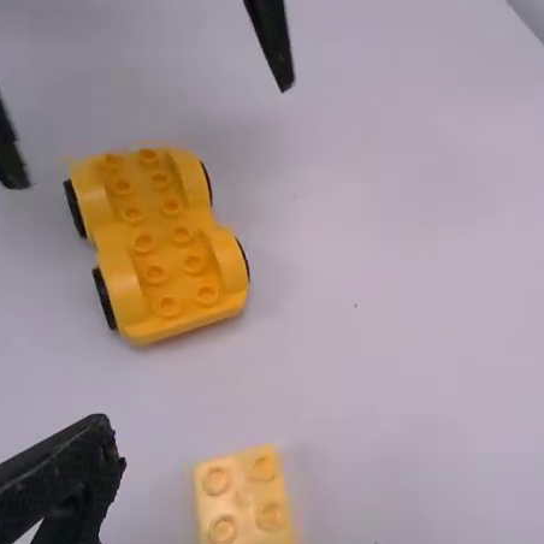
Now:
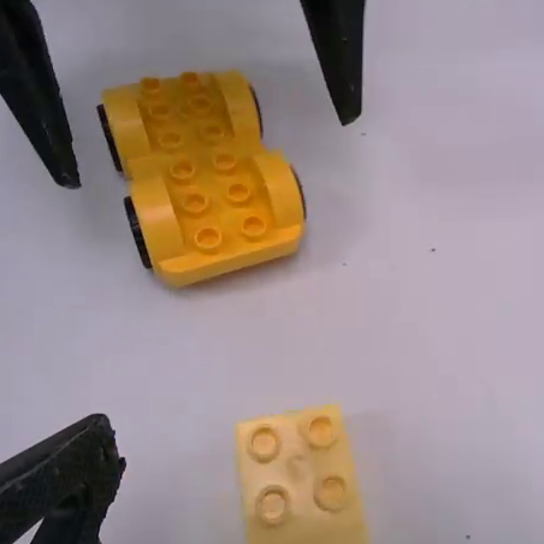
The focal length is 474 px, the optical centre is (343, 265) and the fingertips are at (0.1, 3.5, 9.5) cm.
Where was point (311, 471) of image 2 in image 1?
[254, 501]
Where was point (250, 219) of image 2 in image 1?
[204, 288]
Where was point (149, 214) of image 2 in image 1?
[116, 284]
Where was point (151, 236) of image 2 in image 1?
[117, 303]
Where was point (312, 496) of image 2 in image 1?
[254, 520]
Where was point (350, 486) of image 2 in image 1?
[285, 511]
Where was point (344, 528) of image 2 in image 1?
out of view
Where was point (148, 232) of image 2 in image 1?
[115, 300]
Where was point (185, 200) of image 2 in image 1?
[148, 271]
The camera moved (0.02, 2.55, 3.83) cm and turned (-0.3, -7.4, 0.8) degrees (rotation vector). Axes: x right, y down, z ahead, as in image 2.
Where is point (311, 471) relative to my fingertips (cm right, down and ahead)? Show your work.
Same point in image 1: (254, 501)
Lens distortion: small
Without the rotation = (254, 501) rotated by (0.3, 7.4, -0.8) degrees = (320, 495)
Shift in y = 495 − 471 = 24 px
Pixels from centre = 495 − 265 = 230 px
Depth = (focal length × move down − pixels from centre × move ahead) ÷ shift = (474 × 2.55 − 230 × 3.83) ÷ 24 = (1208.7 − 880.9) ÷ 24 = 327.8 ÷ 24 = 13.7 cm
Right of the camera = (x − centre x) × depth ÷ focal length = (311 − 343) × 13.7 ÷ 474 = -0.9 cm
Down from the camera = (y − centre y) × depth ÷ focal length = (471 − 265) × 13.7 ÷ 474 = 6.0 cm
From the fingertips = (right, down, depth) − fingertips = (-0.9, 6.0, 13.7) − (0.1, 3.5, 9.5) = (-1.0, 2.5, 4.2) cm
Between the fingers? no
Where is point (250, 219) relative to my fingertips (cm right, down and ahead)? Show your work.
Same point in image 1: (204, 288)
Lens distortion: small
Without the rotation = (204, 288) rotated by (0.3, 7.4, -0.8) degrees = (269, 286)
Shift in y = 286 − 219 = 67 px
Pixels from centre = 286 − 265 = 21 px
Depth = (focal length × move down − pixels from centre × move ahead) ÷ shift = (474 × 2.55 − 21 × 3.83) ÷ 67 = (1208.7 − 80.43) ÷ 67 = 1128.27 ÷ 67 = 16.8 cm
Right of the camera = (x − centre x) × depth ÷ focal length = (250 − 343) × 16.8 ÷ 474 = -3.3 cm
Down from the camera = (y − centre y) × depth ÷ focal length = (219 − 265) × 16.8 ÷ 474 = -1.6 cm
From the fingertips = (right, down, depth) − fingertips = (-3.3, -1.6, 16.8) − (0.1, 3.5, 9.5) = (-3.4, -5.1, 7.3) cm
Between the fingers? no
